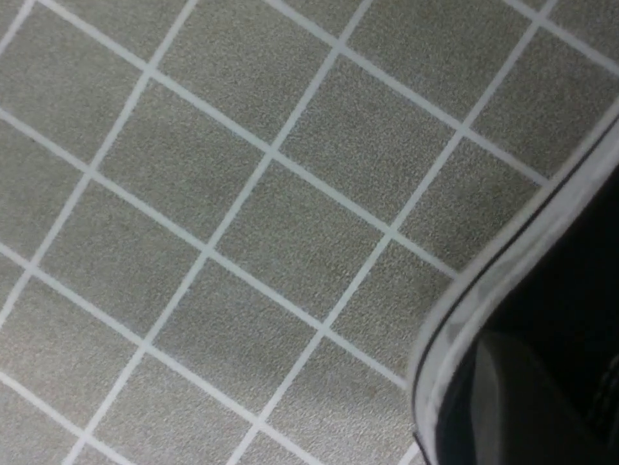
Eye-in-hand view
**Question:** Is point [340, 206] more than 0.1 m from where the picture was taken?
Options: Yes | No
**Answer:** Yes

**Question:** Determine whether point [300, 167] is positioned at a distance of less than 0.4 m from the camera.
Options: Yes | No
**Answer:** Yes

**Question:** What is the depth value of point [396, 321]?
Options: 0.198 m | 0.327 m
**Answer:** 0.198 m

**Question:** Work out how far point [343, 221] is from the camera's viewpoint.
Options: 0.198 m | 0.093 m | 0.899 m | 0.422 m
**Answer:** 0.198 m

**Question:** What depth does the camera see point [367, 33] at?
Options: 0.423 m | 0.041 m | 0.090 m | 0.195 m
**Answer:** 0.195 m

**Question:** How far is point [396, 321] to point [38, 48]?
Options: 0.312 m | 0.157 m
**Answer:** 0.157 m

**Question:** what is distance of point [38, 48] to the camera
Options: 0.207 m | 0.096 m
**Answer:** 0.207 m

